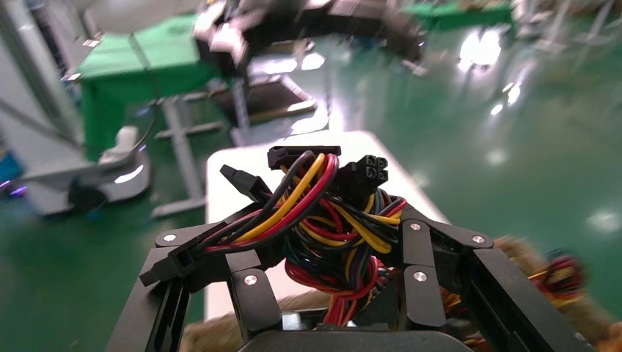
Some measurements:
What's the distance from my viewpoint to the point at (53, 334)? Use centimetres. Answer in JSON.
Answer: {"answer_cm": 129.5}
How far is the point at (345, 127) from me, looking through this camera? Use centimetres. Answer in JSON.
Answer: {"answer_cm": 250.2}
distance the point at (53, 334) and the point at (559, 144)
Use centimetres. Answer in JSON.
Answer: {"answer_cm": 293.9}
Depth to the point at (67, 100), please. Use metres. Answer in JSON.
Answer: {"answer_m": 1.674}
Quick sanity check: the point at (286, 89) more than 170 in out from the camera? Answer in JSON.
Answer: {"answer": false}
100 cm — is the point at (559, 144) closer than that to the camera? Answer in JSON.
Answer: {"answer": false}
